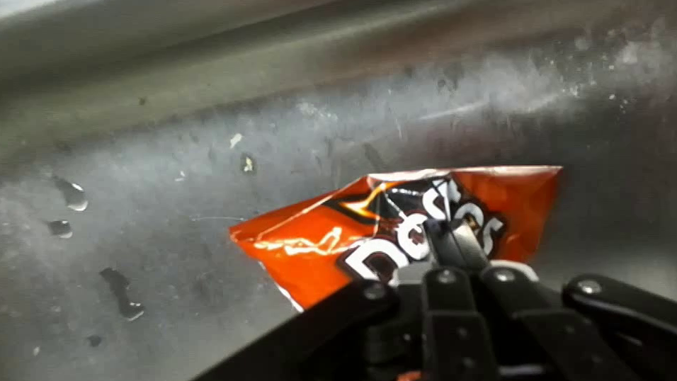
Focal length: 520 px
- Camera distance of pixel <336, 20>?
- about 0.211m
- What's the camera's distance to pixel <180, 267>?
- about 0.258m
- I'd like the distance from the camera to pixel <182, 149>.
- about 0.241m
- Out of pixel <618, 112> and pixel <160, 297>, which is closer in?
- pixel <618, 112>
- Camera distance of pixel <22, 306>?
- about 0.279m
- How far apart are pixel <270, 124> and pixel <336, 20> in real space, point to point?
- about 0.053m
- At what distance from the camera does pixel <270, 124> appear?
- about 0.231m
